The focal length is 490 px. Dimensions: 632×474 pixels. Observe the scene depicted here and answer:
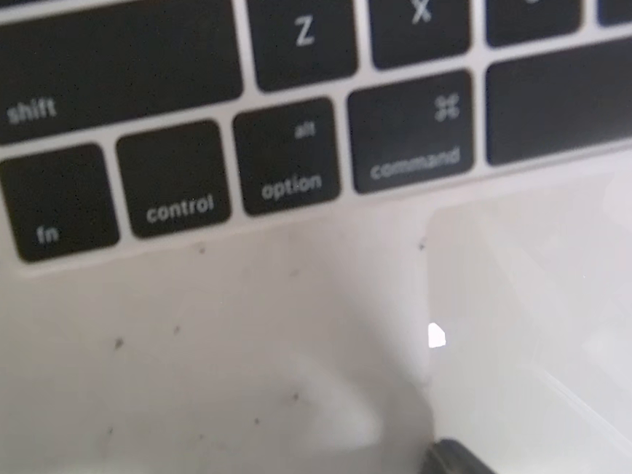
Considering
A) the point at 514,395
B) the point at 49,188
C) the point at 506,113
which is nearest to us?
the point at 49,188

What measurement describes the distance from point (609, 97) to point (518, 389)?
5.4 cm

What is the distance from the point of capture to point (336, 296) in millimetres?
94

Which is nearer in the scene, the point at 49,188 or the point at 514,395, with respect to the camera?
the point at 49,188

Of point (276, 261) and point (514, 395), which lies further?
point (514, 395)

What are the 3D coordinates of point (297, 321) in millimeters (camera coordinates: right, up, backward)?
(-4, -14, -93)

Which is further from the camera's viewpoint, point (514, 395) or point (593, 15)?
point (514, 395)

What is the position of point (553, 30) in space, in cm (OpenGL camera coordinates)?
(3.7, 3.2, -8.9)

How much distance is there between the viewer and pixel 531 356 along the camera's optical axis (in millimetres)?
111

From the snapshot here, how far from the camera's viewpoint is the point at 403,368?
0.103 meters

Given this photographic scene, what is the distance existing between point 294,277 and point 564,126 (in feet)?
0.170

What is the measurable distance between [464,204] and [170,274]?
0.053 metres

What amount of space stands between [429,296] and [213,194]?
44mm

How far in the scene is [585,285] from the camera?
109 millimetres

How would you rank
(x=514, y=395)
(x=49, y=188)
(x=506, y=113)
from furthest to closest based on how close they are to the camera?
1. (x=514, y=395)
2. (x=506, y=113)
3. (x=49, y=188)

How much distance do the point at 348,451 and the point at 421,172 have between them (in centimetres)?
5.4

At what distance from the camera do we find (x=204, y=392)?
92mm

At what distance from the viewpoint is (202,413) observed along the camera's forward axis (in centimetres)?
9.3

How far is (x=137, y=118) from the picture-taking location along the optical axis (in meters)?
0.072

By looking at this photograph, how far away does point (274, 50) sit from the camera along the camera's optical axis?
2.98 inches

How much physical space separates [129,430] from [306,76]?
68 millimetres

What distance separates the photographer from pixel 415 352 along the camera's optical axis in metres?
0.103

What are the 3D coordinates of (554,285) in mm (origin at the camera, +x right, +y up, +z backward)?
(42, -8, -107)
